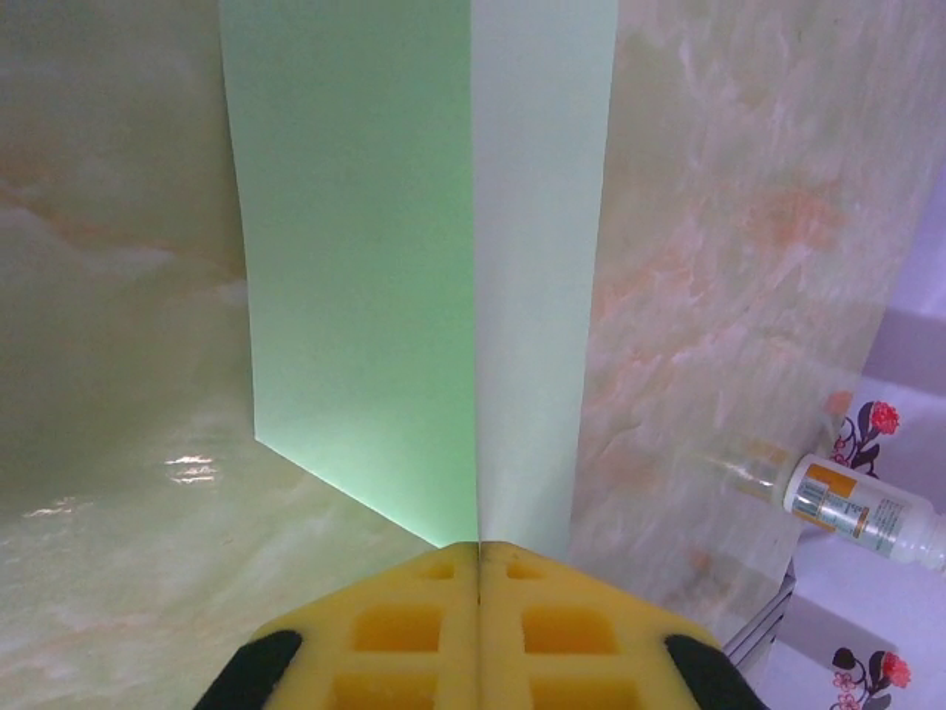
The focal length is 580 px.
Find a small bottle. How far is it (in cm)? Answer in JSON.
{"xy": [843, 506], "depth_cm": 41.9}
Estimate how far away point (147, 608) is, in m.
0.104
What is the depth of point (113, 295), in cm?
8.5
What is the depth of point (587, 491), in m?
0.212
